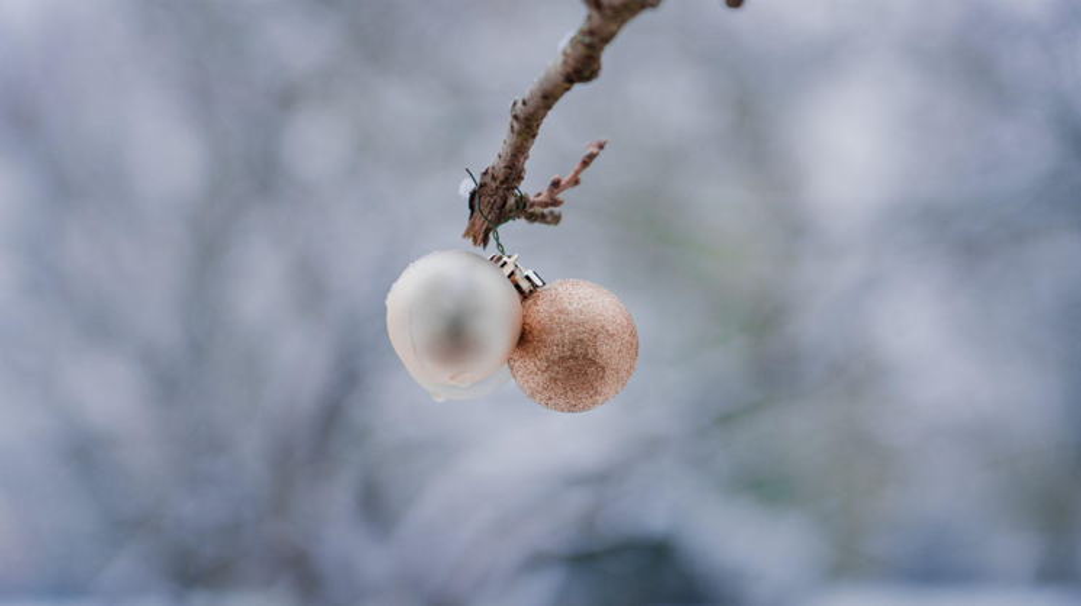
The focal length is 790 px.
the matte white ball at pixel <453, 322> real width (centimeters)	2.9
the gold glitter ornament at pixel <575, 347> breadth (centimeters)	2.9
physical length of the pair of baubles at pixel <508, 332> (centimeters)	5.6
